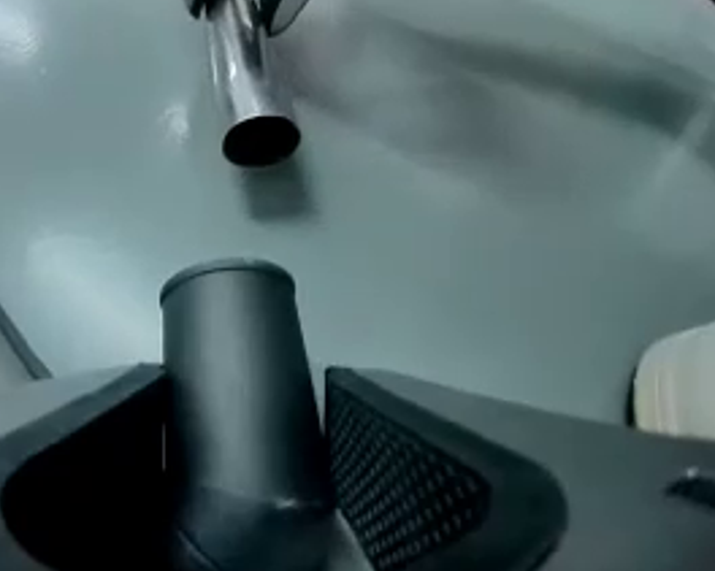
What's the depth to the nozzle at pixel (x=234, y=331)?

101 millimeters

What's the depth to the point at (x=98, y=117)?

173 millimeters

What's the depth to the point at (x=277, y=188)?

183 millimeters

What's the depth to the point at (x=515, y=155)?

235 millimeters

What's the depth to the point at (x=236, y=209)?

172 millimeters

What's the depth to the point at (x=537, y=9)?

353 millimeters

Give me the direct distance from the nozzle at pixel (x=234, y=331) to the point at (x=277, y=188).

100 millimeters

